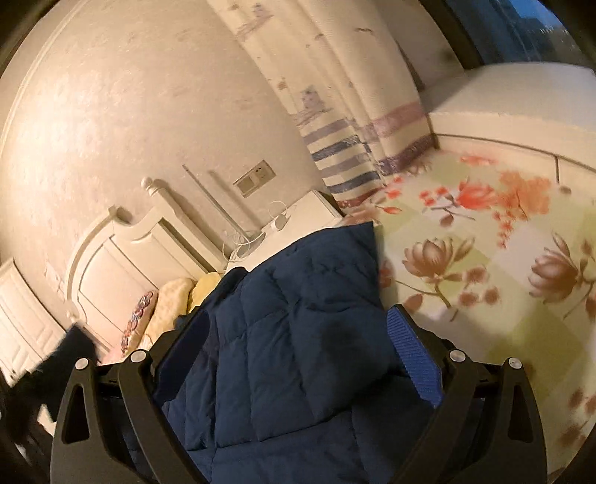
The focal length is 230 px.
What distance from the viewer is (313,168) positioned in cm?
100.2

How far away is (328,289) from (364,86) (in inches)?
10.35

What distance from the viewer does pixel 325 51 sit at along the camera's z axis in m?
0.238

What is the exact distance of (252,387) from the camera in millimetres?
167

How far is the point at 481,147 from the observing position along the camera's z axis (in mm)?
213

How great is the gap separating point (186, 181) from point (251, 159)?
1.049ft

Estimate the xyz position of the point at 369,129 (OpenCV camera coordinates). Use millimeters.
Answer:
(105, -174, 301)

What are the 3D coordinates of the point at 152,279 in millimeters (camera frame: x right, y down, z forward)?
(-817, 188, 1073)

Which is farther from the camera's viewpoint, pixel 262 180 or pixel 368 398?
pixel 262 180

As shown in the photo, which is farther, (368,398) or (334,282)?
(334,282)

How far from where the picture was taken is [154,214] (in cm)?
91.6

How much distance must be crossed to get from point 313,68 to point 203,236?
0.853m

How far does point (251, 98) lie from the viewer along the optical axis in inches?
32.35

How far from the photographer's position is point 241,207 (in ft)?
3.386

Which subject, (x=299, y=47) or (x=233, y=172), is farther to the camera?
(x=233, y=172)

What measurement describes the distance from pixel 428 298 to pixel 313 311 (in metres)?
0.095

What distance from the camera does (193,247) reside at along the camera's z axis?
101.8 centimetres

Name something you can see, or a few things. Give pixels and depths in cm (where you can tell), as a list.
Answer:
- floral bedspread (503, 261)
- navy quilted jacket (298, 335): 17.9 cm
